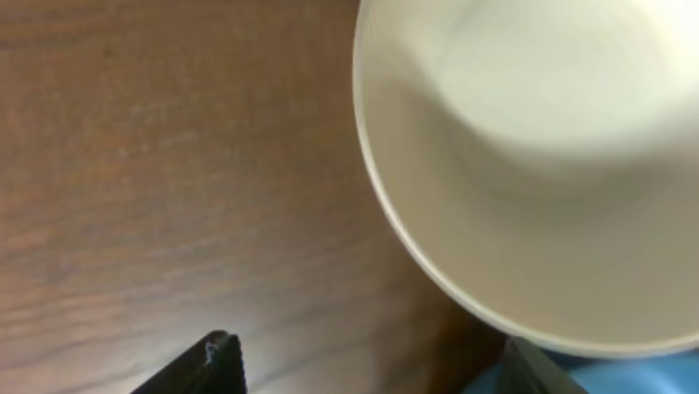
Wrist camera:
Is the distance from the camera to the spot at pixel 419,253 greater than the distance to the spot at pixel 106,281? (Y/N)
N
What's the straight distance from the spot at pixel 170,211 over to the spot at pixel 214,204? [metres]
0.018
Camera-to-spot at pixel 44,67 range? [metres]
0.214
Say the depth of the spot at pixel 214,204. [metres]
0.223
is the spot at pixel 360,277 closer than 0.1 m to the camera
(Y/N)
N
